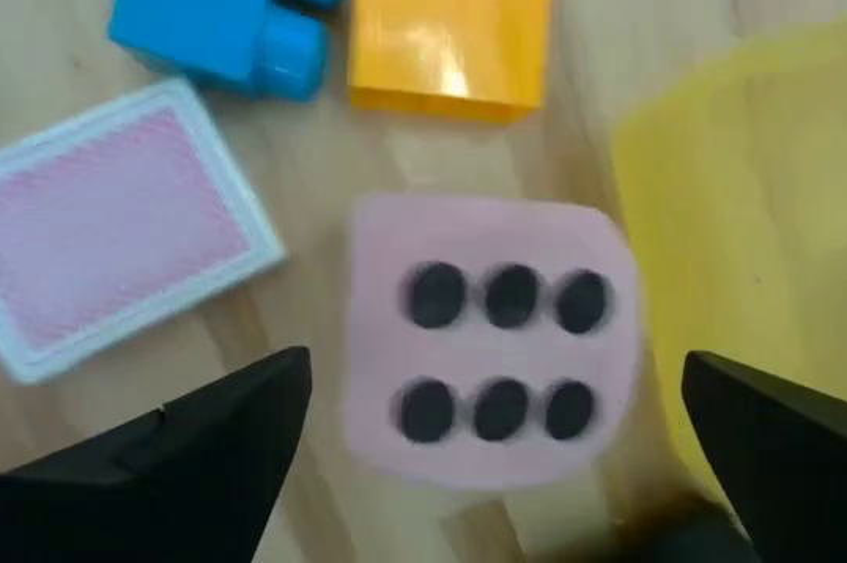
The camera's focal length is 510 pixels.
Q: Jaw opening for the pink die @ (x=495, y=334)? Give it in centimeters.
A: ~7.8cm
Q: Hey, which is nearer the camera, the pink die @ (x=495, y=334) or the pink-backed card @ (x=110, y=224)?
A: the pink die
